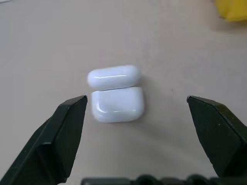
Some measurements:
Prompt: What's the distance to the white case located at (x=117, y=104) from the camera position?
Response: 132 mm

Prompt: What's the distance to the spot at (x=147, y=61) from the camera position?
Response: 161 mm

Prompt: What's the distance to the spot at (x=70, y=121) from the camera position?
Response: 71 mm

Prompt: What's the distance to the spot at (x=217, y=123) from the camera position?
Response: 72 mm

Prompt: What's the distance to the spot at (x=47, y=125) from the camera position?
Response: 64 mm

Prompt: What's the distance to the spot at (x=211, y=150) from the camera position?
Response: 76 mm

